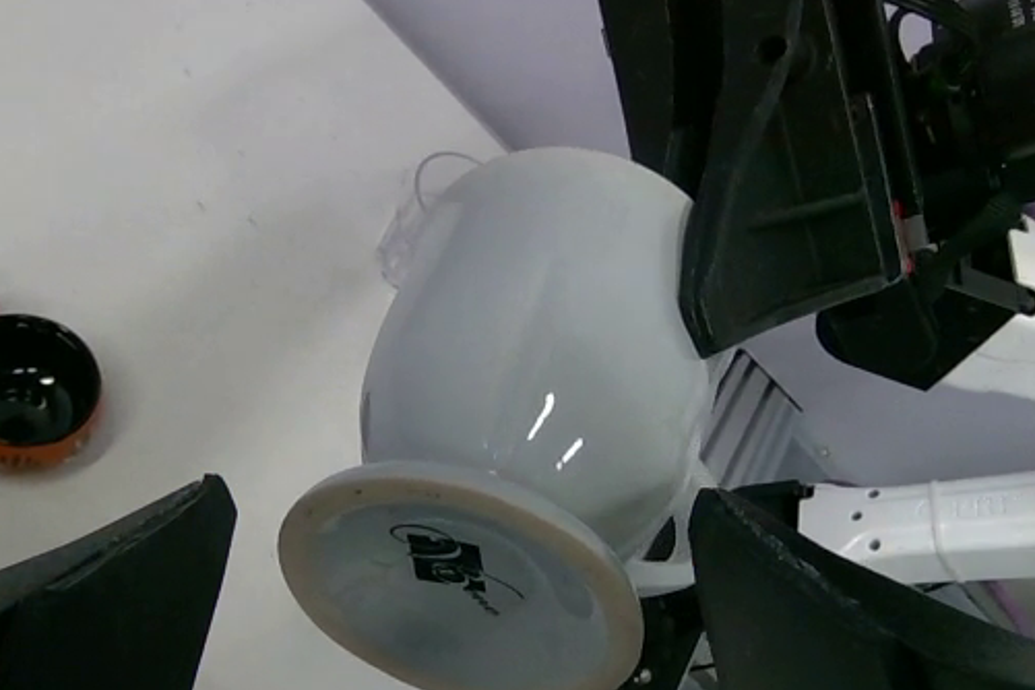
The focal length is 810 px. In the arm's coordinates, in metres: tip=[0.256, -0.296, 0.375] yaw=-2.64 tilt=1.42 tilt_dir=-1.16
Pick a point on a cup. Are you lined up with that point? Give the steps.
Cup: at (19, 385)
Going straight down, the gripper lands at: (458, 502)
Gap right in the picture ≈ -0.099 m
Gap up in the picture ≈ 0.165 m
Picture right, in the arm's axes = (cos(yaw), sin(yaw)) = (cos(-2.64), sin(-2.64)) = (-0.877, -0.481)
Picture up, in the arm's axes = (-sin(yaw), cos(yaw)) = (0.481, -0.877)
Move = gap right × picture right + gap up × picture up = -0.099 × (-0.877, -0.481) + 0.165 × (0.481, -0.877) = (0.166, -0.097) m
Target = tip + move = (0.256, -0.296) + (0.166, -0.097) = (0.422, -0.393) m
Distance to move = √(0.166² + (-0.097)²) = 0.192 m
Lined up (within 0.02 m)? 0.192 ≥ 0.02, so no
